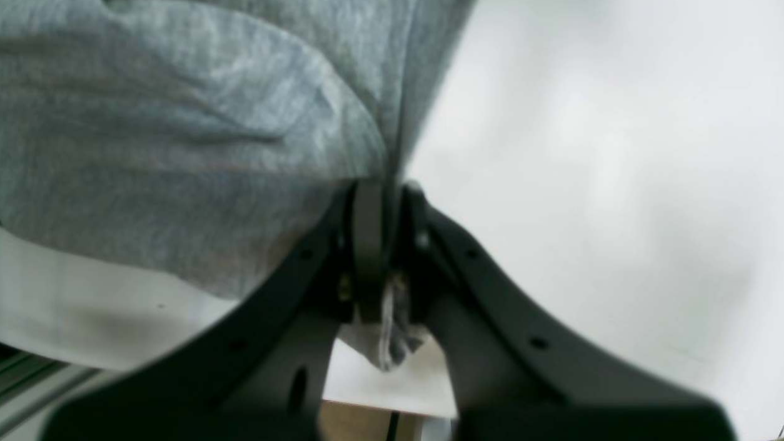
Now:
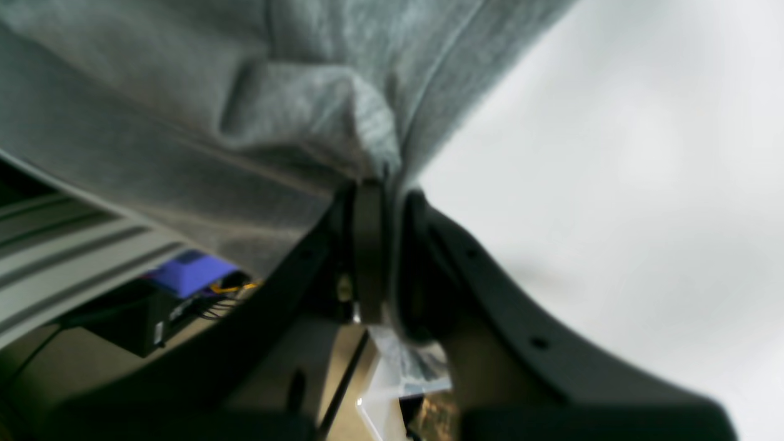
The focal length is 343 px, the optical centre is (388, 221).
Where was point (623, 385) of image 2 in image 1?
on the gripper
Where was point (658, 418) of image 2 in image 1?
on the gripper
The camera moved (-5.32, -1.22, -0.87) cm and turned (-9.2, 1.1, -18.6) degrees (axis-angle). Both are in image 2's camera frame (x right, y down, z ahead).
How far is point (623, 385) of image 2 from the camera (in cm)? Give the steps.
Match in image 1: it moves with the camera, so can't triangulate
Depth ≈ 5.0 cm
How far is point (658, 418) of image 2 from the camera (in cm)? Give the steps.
Match in image 1: it moves with the camera, so can't triangulate
Depth ≈ 3.9 cm
